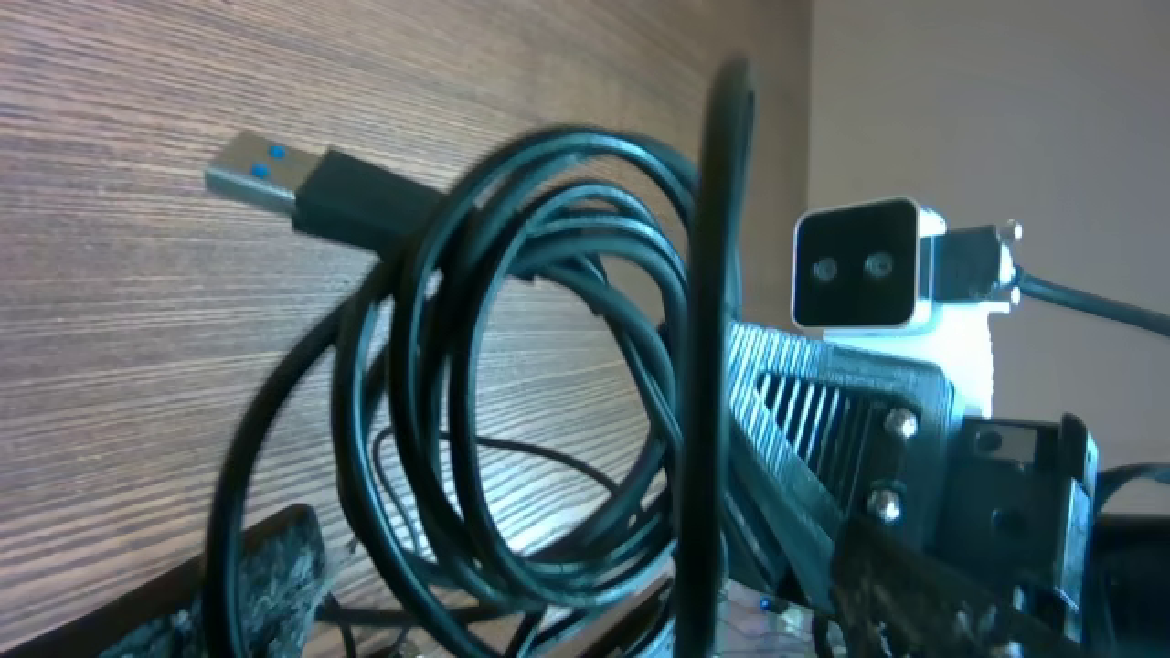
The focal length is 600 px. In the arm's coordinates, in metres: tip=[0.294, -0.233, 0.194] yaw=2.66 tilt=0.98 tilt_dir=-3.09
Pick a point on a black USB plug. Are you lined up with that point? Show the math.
Black USB plug: pixel (355, 203)
Going straight down, the gripper lands at: (148, 407)
Error right in the picture ~ -0.026 m (as if seen from straight overhead; perspective puts the point's pixel right of the landing spot)
Error up in the picture ~ 0.053 m
Picture right, in the arm's axes = (cos(yaw), sin(yaw)) = (cos(2.66), sin(2.66)) = (-0.886, 0.463)
Picture up, in the arm's axes = (-sin(yaw), cos(yaw)) = (-0.463, -0.886)
Move = error right * picture right + error up * picture up = -0.026 * (-0.886, 0.463) + 0.053 * (-0.463, -0.886) = (-0.002, -0.059) m
Target = tip + move = (0.294, -0.233) + (-0.002, -0.059) = (0.292, -0.292) m
Distance to move = sqrt((-0.002)**2 + (-0.059)**2) = 0.059 m
Lined up (within 0.02 m)? 0.059 >= 0.02, so no
